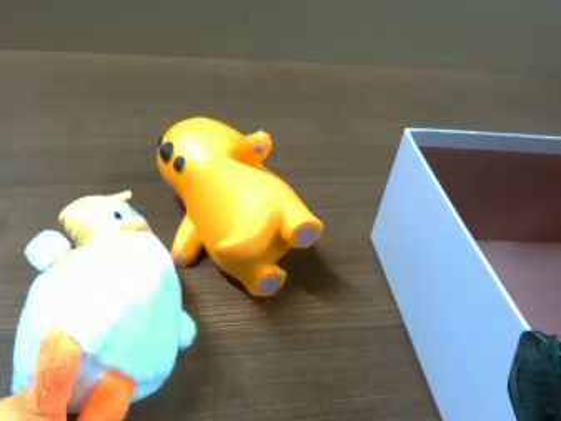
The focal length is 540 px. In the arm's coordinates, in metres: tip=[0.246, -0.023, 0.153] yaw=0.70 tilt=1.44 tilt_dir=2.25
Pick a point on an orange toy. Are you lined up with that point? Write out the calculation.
Orange toy: at (247, 220)
Spot straight below the gripper: below the image
Error right in the image ≈ 0.010 m
Error up in the image ≈ 0.177 m
Image right, in the arm's axes = (cos(yaw), sin(yaw)) = (cos(0.70), sin(0.70)) = (0.765, 0.644)
Image up, in the arm's axes = (-sin(yaw), cos(yaw)) = (-0.644, 0.765)
Move = error right × image right + error up × image up = 0.010 × (0.765, 0.644) + 0.177 × (-0.644, 0.765) = (-0.106, 0.142) m
Goal = tip + move = (0.246, -0.023) + (-0.106, 0.142) = (0.140, 0.119) m
Length of the move = √((-0.106)² + 0.142²) = 0.177 m
Lined up (within 0.02 m)? 0.177 ≥ 0.02, so no
